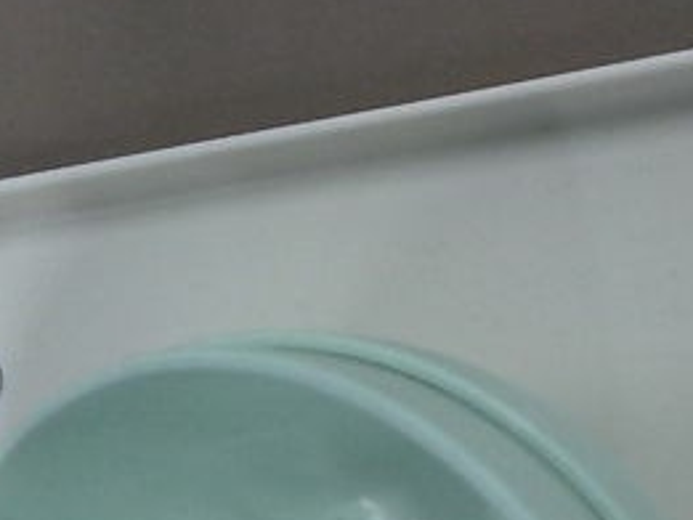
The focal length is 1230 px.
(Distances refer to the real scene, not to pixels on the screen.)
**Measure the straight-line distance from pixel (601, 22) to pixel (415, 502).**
Looks like 0.095 m.

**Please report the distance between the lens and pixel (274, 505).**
Roughly 0.225 m.

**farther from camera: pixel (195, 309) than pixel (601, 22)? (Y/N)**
Y

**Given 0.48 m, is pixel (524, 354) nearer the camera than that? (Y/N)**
Y

